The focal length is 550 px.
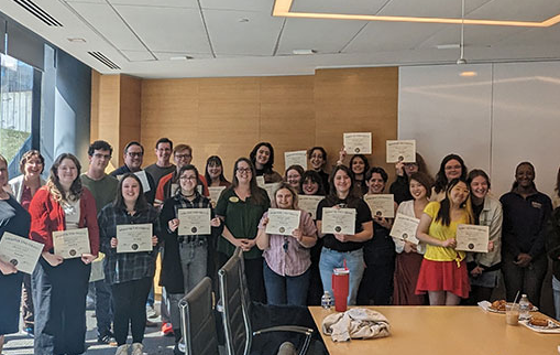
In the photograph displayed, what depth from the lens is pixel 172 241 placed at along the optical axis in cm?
479

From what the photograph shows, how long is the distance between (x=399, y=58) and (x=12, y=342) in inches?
193

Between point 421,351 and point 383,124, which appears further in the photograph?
point 383,124

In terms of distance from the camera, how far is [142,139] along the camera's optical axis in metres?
8.30

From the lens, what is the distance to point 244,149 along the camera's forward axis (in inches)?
320

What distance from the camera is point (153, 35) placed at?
532cm

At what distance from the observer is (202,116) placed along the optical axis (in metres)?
8.17

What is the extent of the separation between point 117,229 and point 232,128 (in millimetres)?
3942

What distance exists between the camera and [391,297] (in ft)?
17.5

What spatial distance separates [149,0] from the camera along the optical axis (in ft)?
13.5

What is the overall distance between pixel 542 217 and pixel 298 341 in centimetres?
266

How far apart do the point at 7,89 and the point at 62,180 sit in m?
2.37

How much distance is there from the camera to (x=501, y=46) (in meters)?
5.55

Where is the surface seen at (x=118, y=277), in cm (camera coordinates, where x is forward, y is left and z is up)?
(442, 127, -78)

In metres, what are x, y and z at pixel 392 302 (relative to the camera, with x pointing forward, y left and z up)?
(5.34, -1.10, -1.22)

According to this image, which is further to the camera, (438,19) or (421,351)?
(438,19)

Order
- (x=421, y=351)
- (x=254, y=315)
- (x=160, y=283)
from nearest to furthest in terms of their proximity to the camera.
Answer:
(x=421, y=351), (x=254, y=315), (x=160, y=283)

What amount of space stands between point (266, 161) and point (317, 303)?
1.61 meters

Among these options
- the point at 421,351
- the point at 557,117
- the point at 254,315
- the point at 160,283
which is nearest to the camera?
the point at 421,351

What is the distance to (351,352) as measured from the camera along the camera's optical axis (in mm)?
2526

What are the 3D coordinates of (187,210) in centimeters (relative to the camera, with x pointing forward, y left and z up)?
(469, 77, -27)

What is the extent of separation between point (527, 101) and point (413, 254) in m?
2.76
